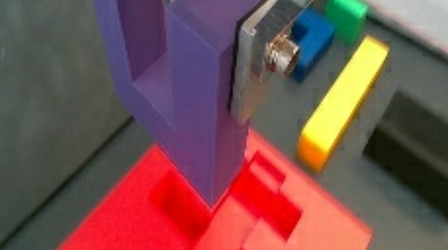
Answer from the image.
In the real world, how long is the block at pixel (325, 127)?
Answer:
20.3 centimeters
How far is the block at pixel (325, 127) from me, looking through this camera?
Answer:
39.8 centimeters
